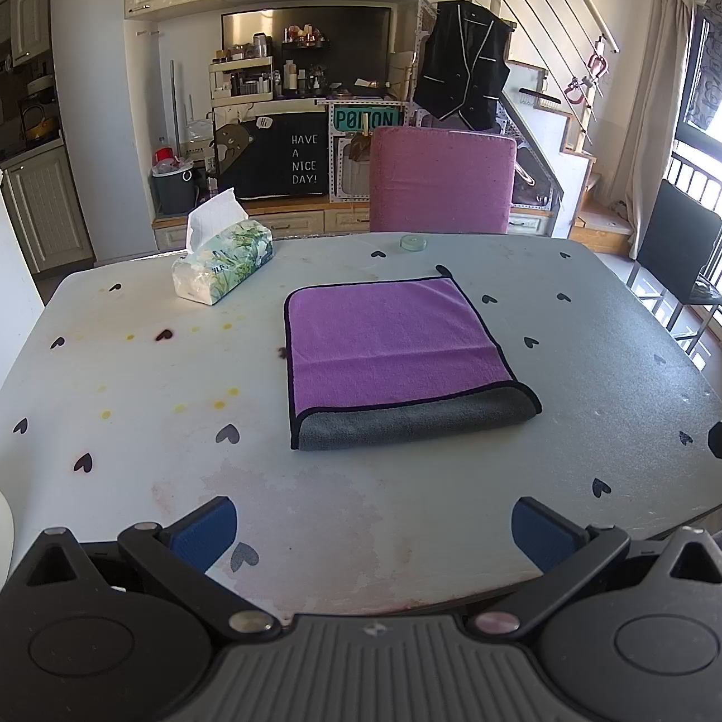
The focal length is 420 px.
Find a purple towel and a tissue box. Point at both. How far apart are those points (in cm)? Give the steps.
Purple towel: pixel (386, 360), depth ≈ 54.3 cm
Tissue box: pixel (206, 274), depth ≈ 57.8 cm
Difference across the image ≈ 30.5 cm
Depth difference = 57.8 - 54.3 = 3.5 cm
Total distance = √(difference across the image² + depth difference²) = √(30.5² + 3.5²) = 30.7 cm
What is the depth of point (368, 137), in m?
1.828
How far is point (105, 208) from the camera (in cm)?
179.4
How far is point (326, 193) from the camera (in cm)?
208.3
